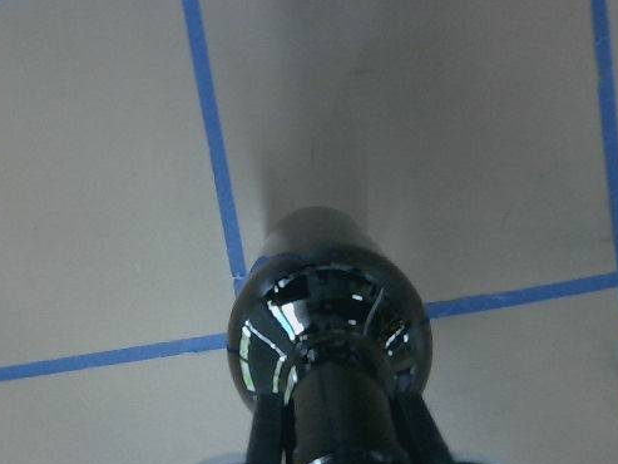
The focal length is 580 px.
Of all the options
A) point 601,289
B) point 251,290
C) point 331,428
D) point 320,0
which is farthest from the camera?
point 601,289

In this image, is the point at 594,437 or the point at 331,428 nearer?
the point at 331,428

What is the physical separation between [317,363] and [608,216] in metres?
0.28

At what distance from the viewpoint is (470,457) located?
39.1 centimetres

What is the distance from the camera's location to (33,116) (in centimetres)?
35.5

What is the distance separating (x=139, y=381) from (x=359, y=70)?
245 mm

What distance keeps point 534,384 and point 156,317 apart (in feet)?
0.82

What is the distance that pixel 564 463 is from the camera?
0.39m

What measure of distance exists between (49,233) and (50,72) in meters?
0.10

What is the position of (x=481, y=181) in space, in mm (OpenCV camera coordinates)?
(107, -32, 363)

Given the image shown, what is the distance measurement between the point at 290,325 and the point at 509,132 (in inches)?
9.20

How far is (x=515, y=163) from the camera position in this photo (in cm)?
36.1

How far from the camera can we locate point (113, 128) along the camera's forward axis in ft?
1.17

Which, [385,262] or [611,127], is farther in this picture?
[611,127]

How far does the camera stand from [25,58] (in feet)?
1.15

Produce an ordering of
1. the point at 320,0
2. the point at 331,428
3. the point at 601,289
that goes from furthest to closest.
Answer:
the point at 601,289 > the point at 320,0 > the point at 331,428

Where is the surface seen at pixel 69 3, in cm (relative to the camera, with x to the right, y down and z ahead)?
(-14.5, -13.9, 34.5)

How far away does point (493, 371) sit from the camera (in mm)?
383

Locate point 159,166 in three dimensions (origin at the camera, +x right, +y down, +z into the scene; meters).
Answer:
(-0.094, -0.041, 0.361)

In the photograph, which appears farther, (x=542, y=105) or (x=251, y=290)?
(x=542, y=105)

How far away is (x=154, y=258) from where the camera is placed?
370 millimetres

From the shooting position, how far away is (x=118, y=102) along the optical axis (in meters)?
0.35

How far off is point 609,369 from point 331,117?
0.797ft
